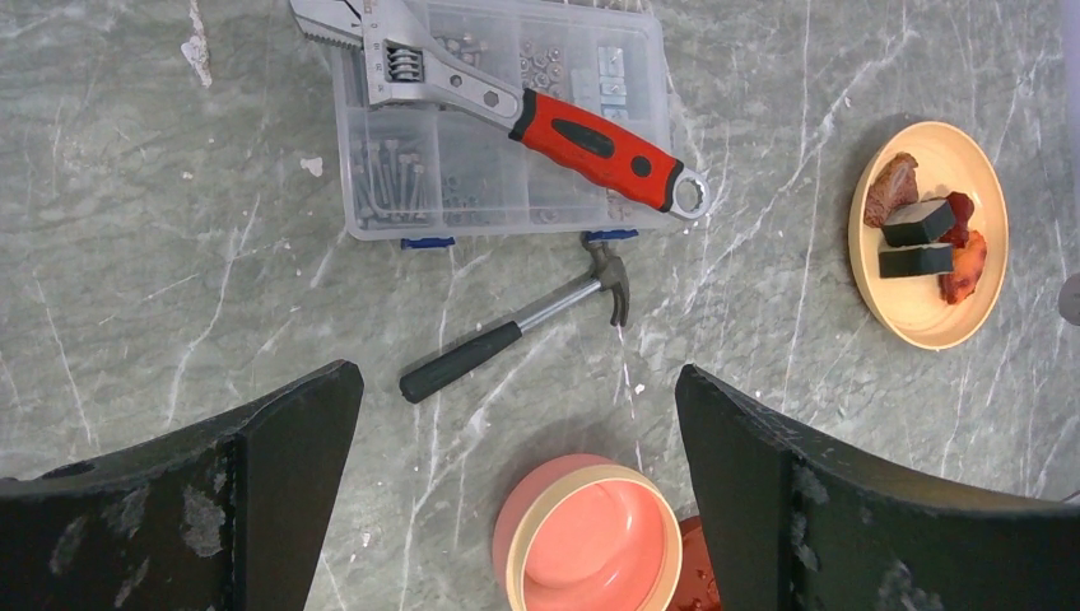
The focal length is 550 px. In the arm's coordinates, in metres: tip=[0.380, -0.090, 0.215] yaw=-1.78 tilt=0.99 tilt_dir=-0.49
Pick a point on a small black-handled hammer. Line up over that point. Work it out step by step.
Small black-handled hammer: at (510, 336)
Spot straight below the gripper: (402, 349)
Offset right in the picture: about 0.065 m
Offset up in the picture: about 0.009 m
Picture right, in the arm's axes = (cos(yaw), sin(yaw)) = (cos(-1.78), sin(-1.78)) = (-0.208, -0.978)
Picture up, in the arm's axes = (-sin(yaw), cos(yaw)) = (0.978, -0.208)
Move = offset right * picture right + offset up * picture up = 0.065 * (-0.208, -0.978) + 0.009 * (0.978, -0.208) = (-0.005, -0.065) m
New position = tip + move = (0.380, -0.090) + (-0.005, -0.065) = (0.375, -0.155) m
Length of the move = sqrt((-0.005)^2 + (-0.065)^2) = 0.065 m
Lined up already (within 0.02 m)? 0.065 >= 0.02, so no
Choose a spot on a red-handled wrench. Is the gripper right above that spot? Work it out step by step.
Red-handled wrench: at (587, 134)
Spot straight below the gripper: (402, 349)
Offset right in the picture: about 0.090 m
Offset up in the picture: about 0.124 m
Picture right, in the arm's axes = (cos(yaw), sin(yaw)) = (cos(-1.78), sin(-1.78)) = (-0.208, -0.978)
Picture up, in the arm's axes = (-sin(yaw), cos(yaw)) = (0.978, -0.208)
Move = offset right * picture right + offset up * picture up = 0.090 * (-0.208, -0.978) + 0.124 * (0.978, -0.208) = (0.103, -0.114) m
New position = tip + move = (0.380, -0.090) + (0.103, -0.114) = (0.483, -0.204) m
Length of the move = sqrt(0.103^2 + (-0.114)^2) = 0.154 m
Lined up (within 0.02 m)? 0.154 >= 0.02, so no
